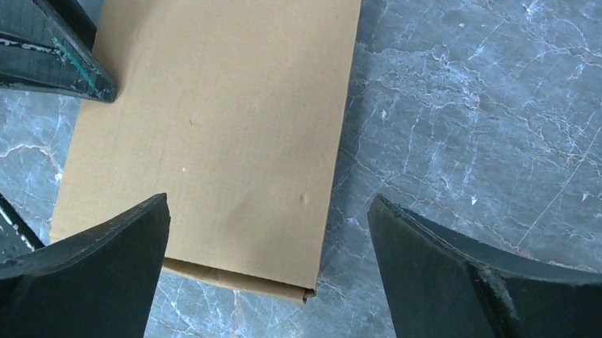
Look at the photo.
(1) Determine the left-right offset of the small cardboard box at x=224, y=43 from the fingertips. Answer in inches. No need to be exact. Just the number. Use signs: + is right.
Solution: -1
(2) In the direction the gripper is pointing, how far off is the small cardboard box in inches? No need to be exact. Just the number.
Solution: 4
